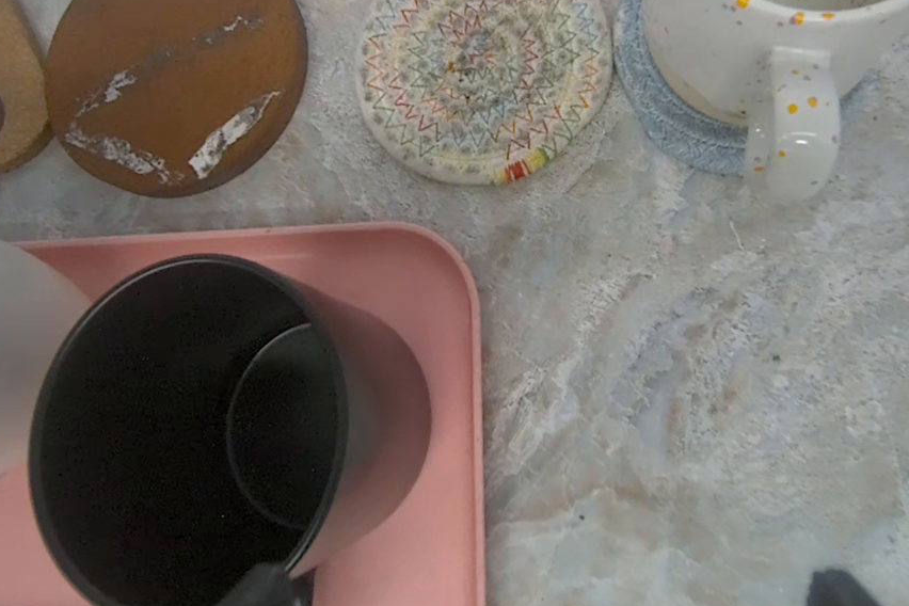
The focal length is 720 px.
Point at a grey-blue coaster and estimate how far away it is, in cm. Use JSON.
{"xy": [698, 139], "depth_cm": 28.7}
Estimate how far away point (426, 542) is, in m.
0.260
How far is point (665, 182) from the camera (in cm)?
28.9
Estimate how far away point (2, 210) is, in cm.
30.7
